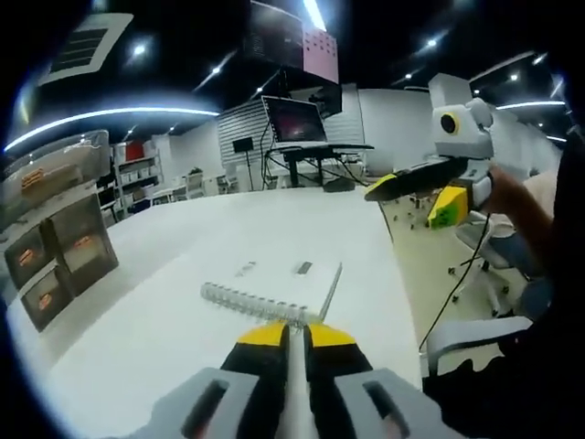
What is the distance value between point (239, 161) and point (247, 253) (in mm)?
5151

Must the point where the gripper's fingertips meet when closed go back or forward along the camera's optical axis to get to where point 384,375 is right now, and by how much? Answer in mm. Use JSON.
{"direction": "back", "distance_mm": 75}

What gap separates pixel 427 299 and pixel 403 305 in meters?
1.24

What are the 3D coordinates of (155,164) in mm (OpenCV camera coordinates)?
(-4020, -1947, 4185)

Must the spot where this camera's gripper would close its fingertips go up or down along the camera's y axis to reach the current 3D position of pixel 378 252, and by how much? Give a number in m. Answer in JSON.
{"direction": "up", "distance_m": 0.027}

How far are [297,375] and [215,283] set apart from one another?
0.369 feet

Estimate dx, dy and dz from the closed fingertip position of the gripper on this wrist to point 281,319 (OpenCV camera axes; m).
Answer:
(-0.008, 0.013, 0.006)

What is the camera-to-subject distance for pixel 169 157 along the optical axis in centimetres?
457.5

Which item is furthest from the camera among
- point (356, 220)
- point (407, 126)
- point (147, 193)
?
point (147, 193)

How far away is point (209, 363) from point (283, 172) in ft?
7.04

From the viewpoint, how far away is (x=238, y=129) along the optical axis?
14.745ft

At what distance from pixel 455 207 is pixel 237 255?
0.24 meters

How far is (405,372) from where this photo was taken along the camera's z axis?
76 millimetres

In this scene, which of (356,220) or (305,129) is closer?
(356,220)

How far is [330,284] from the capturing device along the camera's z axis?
15.3 centimetres

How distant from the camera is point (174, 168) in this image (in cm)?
479.1

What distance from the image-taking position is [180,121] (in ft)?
13.20

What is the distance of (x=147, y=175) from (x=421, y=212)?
6.30 meters

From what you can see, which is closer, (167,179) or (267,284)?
(267,284)

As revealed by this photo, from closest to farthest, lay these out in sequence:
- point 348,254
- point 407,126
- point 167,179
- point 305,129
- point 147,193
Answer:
1. point 348,254
2. point 305,129
3. point 407,126
4. point 147,193
5. point 167,179

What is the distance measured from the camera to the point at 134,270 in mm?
221

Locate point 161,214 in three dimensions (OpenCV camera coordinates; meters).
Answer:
(-0.526, -0.069, 0.616)

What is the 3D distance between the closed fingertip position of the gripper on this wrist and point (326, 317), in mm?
29

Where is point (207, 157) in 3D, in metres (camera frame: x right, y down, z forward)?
(-2.591, -2.161, 4.876)

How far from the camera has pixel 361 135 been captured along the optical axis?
4007 mm

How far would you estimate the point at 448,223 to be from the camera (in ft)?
0.37

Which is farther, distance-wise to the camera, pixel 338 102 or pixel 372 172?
pixel 372 172
